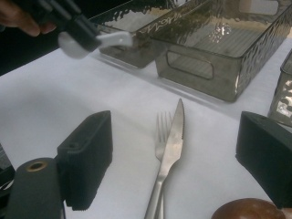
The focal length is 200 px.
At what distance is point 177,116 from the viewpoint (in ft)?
0.865

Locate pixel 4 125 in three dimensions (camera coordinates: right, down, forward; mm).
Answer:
(-244, 28, 354)

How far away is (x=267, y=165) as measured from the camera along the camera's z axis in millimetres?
77

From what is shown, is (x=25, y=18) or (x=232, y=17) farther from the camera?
(x=232, y=17)

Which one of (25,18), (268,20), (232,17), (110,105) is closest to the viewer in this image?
(25,18)

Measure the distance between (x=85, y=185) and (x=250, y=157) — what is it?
0.071 meters

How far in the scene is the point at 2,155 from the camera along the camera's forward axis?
49.14 inches

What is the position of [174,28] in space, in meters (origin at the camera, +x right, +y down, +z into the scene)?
(0.053, -0.147, 0.358)

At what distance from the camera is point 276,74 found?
31.3cm

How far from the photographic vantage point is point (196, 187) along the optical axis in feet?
0.693

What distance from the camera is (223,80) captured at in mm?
267

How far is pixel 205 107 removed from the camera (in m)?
0.293

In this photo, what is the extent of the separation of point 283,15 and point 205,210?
1.025 feet

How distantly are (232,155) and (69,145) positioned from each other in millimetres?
210

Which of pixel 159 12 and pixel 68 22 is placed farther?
pixel 159 12

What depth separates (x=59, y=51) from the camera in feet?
1.745

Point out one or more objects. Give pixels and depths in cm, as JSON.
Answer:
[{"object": "brown spoon", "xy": [247, 209], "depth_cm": 16.8}]

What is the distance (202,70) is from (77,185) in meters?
0.263
